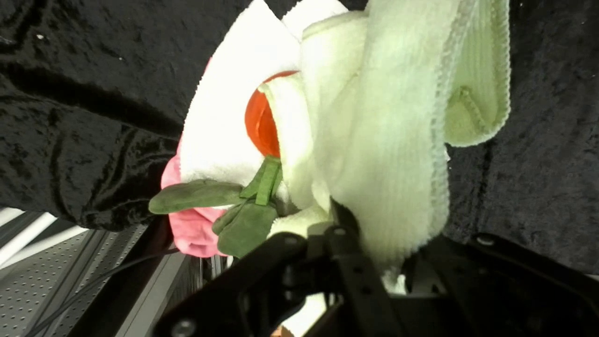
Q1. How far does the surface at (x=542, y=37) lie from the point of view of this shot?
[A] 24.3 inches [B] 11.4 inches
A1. B

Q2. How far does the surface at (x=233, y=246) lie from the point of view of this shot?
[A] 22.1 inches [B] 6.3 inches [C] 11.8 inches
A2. C

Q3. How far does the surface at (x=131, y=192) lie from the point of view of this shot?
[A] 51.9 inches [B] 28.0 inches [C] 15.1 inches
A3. C

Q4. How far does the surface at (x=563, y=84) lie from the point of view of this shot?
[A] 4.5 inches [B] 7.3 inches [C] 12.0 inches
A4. C

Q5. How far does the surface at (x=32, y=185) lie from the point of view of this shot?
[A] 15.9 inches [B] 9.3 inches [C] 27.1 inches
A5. A

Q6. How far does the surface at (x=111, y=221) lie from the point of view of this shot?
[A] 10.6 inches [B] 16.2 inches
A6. B

